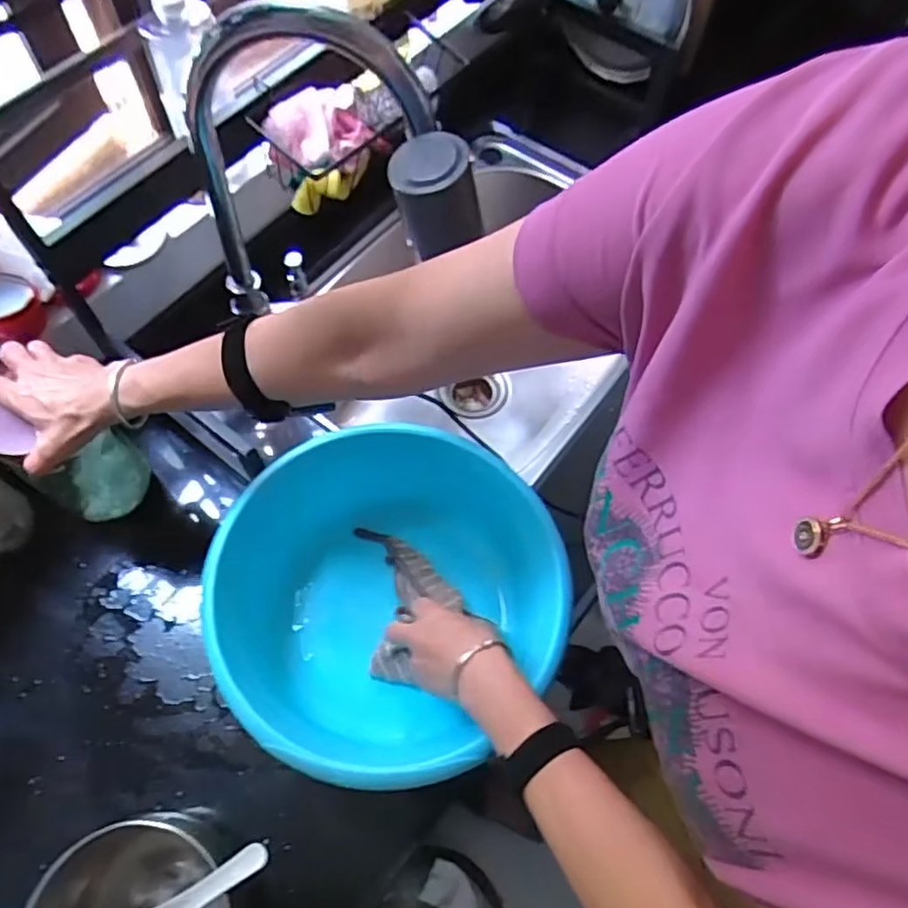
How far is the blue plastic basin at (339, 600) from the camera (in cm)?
58.2
